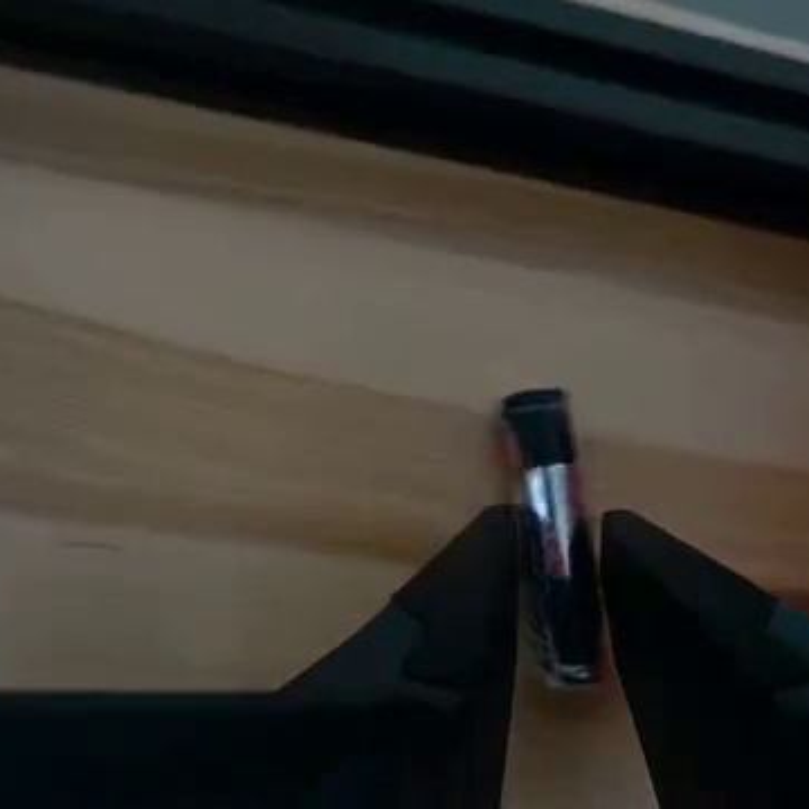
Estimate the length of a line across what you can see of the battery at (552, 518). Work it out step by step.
True size ~ 4.4 cm
Edge pixels: (532, 389), (579, 684)
Size in the image = sqrt((579 - 532)**2 + (684 - 389)**2) = 299 px
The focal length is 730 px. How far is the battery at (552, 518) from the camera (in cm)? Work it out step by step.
Depth = focal length * true size / size in the image = 730 * 4.4 / 299 = 10.7 cm
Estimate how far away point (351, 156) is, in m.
0.12
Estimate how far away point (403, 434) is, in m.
0.11
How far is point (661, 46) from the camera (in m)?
0.11
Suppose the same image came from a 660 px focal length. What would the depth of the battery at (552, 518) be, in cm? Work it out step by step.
Depth = focal length * true size / size in the image = 660 * 4.4 / 299 = 9.7 cm
